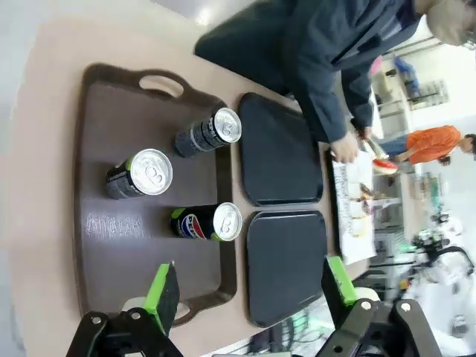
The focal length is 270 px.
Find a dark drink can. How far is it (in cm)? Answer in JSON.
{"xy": [220, 130], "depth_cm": 37.2}
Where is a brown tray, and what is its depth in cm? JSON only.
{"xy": [124, 238], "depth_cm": 37.0}
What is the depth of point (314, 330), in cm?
92.9
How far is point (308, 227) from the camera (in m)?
0.71
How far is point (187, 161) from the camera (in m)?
0.47
